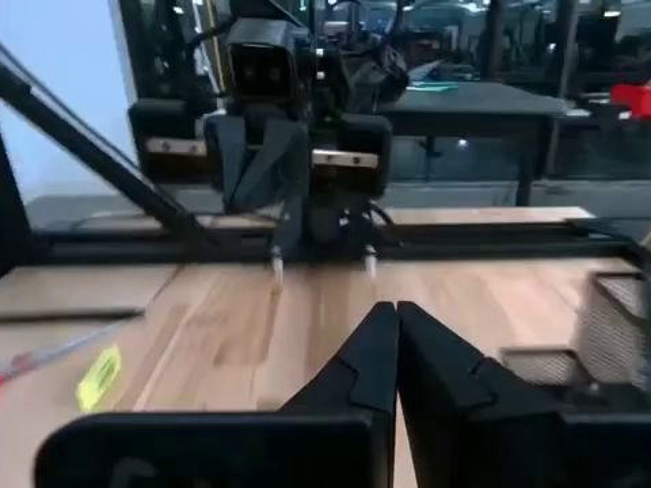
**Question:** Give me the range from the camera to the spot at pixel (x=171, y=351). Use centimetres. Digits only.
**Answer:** 37.8

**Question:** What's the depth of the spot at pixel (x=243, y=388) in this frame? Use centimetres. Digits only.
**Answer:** 33.6

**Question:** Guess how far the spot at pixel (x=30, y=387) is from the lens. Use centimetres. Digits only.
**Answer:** 34.4

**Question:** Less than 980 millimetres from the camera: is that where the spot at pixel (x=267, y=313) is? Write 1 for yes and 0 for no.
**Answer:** 1

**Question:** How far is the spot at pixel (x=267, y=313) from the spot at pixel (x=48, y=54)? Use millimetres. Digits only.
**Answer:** 2546

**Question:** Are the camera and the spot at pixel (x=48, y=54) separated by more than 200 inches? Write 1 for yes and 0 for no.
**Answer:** 0

